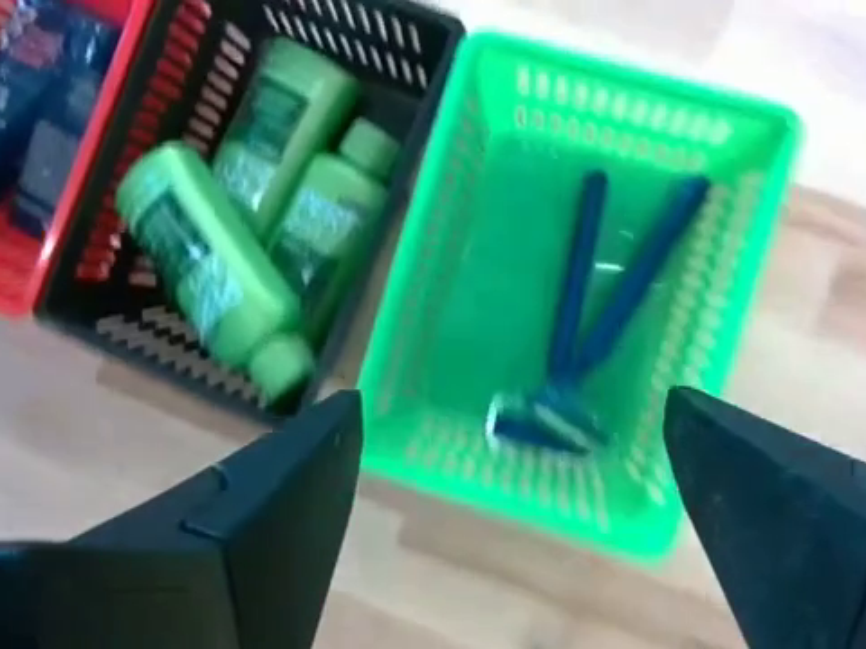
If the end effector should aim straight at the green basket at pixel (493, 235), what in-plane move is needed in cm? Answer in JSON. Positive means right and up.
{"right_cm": -0.1, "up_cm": 0.3}

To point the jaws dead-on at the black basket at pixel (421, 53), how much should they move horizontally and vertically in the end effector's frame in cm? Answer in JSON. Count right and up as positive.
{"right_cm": -2.9, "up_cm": 7.3}

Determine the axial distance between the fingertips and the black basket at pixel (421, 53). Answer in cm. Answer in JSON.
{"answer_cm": 14.4}

